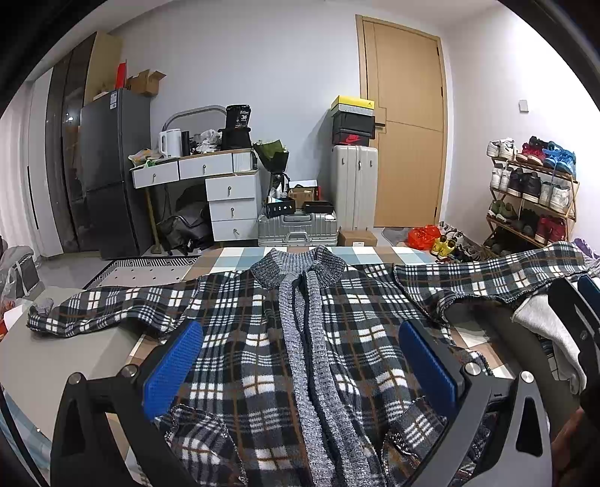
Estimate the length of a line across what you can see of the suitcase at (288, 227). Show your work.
Real size ≈ 37.7 cm
Opposite edges: (258, 228), (337, 227)
Apparent size = √((337 − 258)² + (228 − 227)²) = 79 px
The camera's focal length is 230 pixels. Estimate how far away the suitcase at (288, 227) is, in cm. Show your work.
Depth = focal length × real size / apparent size = 230 × 37.7 / 79 = 109.8 cm
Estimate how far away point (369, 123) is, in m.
1.108
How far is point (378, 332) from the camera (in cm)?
27.5
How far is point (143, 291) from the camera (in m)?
0.299
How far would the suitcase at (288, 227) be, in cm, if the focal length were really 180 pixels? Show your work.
Depth = focal length × real size / apparent size = 180 × 37.7 / 79 = 85.9 cm
